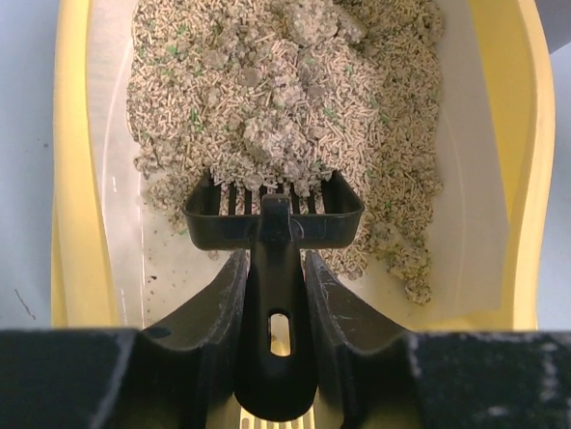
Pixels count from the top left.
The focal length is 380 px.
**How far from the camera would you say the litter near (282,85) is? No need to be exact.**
10 inches

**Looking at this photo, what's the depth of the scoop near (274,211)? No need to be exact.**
6 inches

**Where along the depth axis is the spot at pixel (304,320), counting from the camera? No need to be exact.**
4 inches

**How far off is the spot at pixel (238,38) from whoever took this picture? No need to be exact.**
11 inches

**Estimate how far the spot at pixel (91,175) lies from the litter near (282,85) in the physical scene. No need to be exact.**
6 inches

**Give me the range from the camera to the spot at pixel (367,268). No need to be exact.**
12 inches

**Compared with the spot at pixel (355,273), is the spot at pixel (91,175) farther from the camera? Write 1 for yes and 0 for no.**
0

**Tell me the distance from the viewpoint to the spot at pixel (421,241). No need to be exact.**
12 inches

